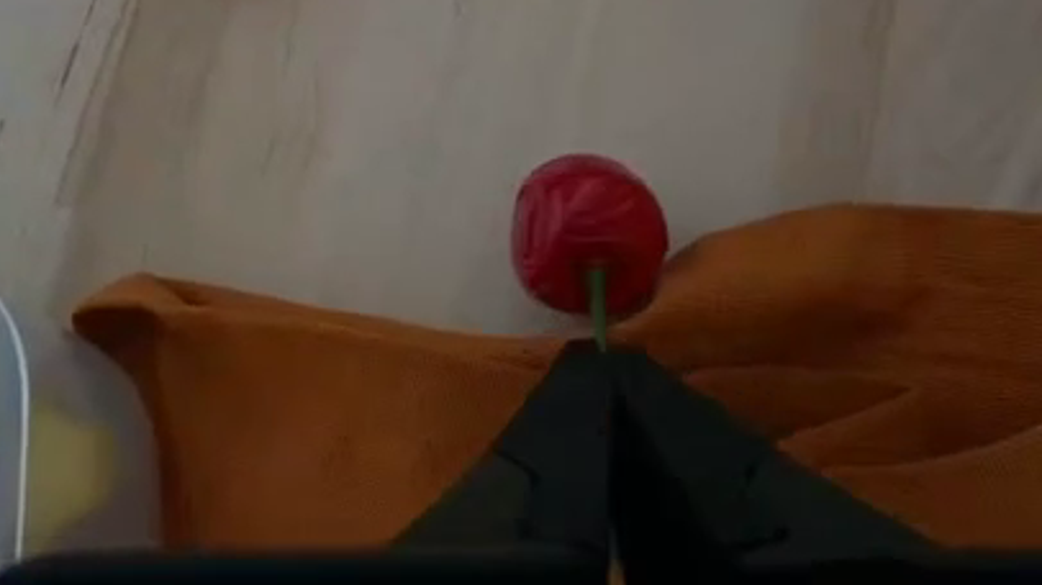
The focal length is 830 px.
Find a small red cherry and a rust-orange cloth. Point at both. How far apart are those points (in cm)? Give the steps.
Small red cherry: pixel (591, 232), depth ≈ 12.2 cm
Rust-orange cloth: pixel (935, 398), depth ≈ 12.0 cm
Offset in the image plane ≈ 5.5 cm
Depth offset = 12.2 − 12.0 = 0.2 cm
Total distance = √(offset in the image plane² + depth offset²) = √(5.5² + 0.2²) = 5.5 cm
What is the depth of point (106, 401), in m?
0.124
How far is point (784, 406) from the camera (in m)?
0.121
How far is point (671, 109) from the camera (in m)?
0.145
